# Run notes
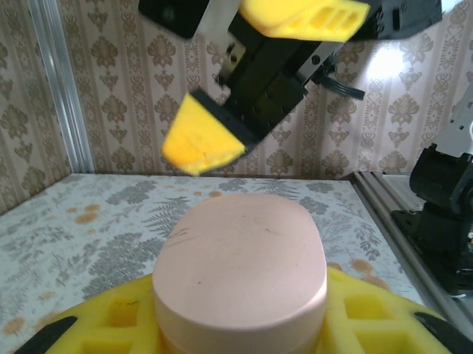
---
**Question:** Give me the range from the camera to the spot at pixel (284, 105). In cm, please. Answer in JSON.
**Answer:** {"estimate_cm": 19.9}

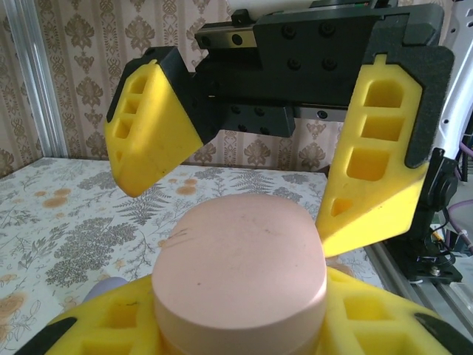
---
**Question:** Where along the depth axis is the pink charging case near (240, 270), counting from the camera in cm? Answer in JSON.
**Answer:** {"estimate_cm": 5.9}

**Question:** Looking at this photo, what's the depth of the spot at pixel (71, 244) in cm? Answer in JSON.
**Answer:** {"estimate_cm": 41.6}

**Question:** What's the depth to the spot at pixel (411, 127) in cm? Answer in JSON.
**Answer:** {"estimate_cm": 8.3}

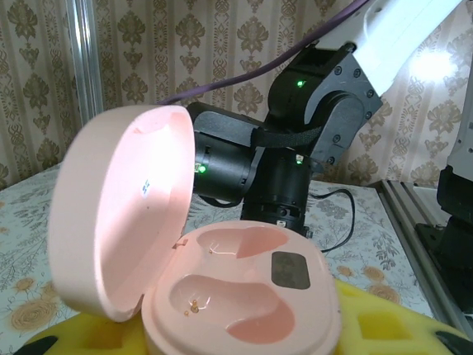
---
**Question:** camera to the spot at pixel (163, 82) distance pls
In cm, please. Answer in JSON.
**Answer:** {"estimate_cm": 76.9}

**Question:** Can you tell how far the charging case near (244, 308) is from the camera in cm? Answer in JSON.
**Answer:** {"estimate_cm": 6.4}

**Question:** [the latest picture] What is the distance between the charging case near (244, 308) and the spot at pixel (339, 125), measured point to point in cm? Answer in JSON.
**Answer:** {"estimate_cm": 20.0}

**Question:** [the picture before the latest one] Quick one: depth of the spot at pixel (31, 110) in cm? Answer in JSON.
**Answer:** {"estimate_cm": 69.7}

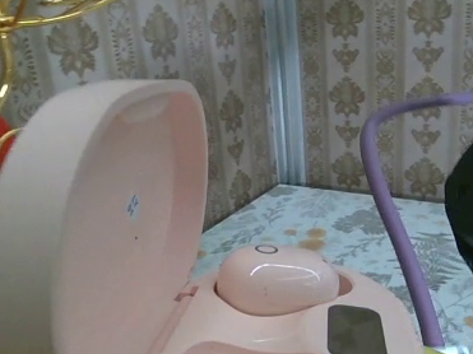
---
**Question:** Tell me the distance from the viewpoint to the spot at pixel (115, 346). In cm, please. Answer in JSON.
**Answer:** {"estimate_cm": 6.6}

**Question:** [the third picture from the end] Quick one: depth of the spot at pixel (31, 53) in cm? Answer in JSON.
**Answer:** {"estimate_cm": 65.9}

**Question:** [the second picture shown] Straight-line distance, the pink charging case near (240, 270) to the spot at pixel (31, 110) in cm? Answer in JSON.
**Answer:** {"estimate_cm": 83.6}

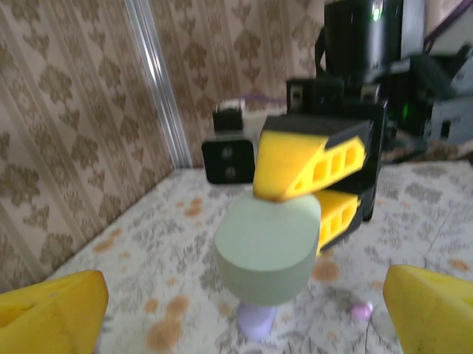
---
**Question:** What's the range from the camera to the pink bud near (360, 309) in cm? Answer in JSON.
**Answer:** {"estimate_cm": 31.4}

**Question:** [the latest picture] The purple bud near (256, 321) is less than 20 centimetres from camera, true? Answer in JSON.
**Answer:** {"estimate": false}

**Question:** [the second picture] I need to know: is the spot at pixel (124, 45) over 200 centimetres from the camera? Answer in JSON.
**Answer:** {"estimate": false}

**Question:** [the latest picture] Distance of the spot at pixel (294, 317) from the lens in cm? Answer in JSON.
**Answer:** {"estimate_cm": 33.4}

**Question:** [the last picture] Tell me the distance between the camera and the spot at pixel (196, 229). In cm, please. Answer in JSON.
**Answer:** {"estimate_cm": 54.0}

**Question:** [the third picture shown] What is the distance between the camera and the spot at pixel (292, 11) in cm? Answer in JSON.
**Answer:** {"estimate_cm": 65.7}

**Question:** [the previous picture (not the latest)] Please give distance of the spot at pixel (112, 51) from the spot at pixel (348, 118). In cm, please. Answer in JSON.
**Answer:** {"estimate_cm": 44.5}

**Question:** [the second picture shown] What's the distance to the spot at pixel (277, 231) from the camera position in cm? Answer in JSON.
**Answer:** {"estimate_cm": 7.3}

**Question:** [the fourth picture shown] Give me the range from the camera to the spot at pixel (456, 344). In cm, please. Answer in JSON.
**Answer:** {"estimate_cm": 44.9}

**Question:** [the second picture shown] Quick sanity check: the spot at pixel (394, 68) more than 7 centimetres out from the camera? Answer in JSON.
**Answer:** {"estimate": true}

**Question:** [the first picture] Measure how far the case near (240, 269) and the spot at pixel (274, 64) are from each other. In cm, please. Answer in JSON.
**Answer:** {"estimate_cm": 16.3}

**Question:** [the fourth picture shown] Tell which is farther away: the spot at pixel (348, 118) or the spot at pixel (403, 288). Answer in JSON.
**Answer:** {"estimate": "spot at pixel (348, 118)"}

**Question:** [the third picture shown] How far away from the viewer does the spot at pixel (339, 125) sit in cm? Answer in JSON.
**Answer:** {"estimate_cm": 23.8}

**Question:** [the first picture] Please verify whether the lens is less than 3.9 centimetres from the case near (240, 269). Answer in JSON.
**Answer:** {"estimate": false}

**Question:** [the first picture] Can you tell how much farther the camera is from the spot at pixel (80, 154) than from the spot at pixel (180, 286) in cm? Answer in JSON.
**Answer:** {"estimate_cm": 71.5}

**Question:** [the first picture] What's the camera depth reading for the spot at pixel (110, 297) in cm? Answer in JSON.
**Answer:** {"estimate_cm": 7.1}

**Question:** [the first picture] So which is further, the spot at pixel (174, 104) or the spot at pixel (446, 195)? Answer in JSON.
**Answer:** {"estimate": "spot at pixel (174, 104)"}

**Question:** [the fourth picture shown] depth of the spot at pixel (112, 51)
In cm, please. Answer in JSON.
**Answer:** {"estimate_cm": 61.9}

